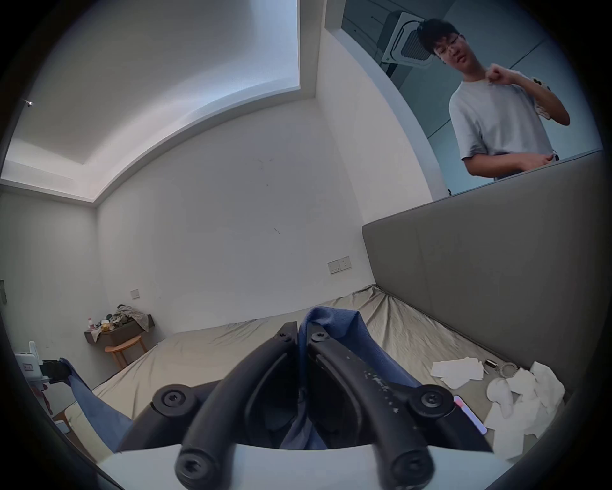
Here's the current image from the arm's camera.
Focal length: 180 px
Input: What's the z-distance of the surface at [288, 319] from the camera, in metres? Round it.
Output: 1.2 m.
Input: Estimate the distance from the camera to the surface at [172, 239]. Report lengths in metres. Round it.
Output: 1.4 m.
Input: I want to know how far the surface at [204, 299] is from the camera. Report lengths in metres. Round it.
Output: 1.4 m.
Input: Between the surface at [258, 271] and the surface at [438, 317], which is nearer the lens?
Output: The surface at [438, 317].
